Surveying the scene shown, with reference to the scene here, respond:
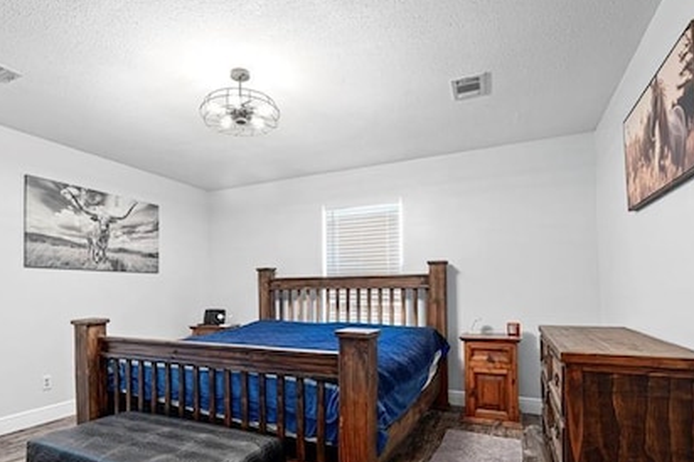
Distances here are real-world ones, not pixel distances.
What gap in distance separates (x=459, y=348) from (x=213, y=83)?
3.23 meters

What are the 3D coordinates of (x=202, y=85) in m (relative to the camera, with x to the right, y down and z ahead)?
(-0.97, -0.94, 2.78)

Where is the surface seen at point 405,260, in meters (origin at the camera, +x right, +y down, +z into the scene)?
(0.60, 0.35, 4.49)

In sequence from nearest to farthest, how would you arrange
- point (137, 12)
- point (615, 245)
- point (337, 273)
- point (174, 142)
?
point (137, 12), point (615, 245), point (174, 142), point (337, 273)

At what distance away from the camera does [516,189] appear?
418 centimetres

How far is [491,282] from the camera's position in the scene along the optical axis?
415 cm

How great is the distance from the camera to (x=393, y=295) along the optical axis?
437 cm

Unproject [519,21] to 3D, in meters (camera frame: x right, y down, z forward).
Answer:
(0.87, -1.05, 2.35)

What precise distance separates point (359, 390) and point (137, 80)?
239 centimetres

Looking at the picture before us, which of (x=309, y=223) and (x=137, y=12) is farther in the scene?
(x=309, y=223)

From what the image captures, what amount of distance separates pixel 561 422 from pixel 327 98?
2.46 m

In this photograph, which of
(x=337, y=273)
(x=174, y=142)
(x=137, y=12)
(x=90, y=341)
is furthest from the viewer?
(x=337, y=273)

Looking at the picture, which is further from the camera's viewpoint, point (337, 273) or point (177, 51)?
point (337, 273)

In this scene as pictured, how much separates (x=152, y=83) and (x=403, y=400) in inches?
102

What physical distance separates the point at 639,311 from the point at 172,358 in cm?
279

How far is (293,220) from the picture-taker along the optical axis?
200 inches

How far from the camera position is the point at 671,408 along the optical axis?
1583 millimetres

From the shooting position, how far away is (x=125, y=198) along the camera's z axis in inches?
172

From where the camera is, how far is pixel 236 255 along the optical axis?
5.37 metres

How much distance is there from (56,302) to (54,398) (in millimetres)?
880

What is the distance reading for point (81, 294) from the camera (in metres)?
3.77

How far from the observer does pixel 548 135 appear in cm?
405
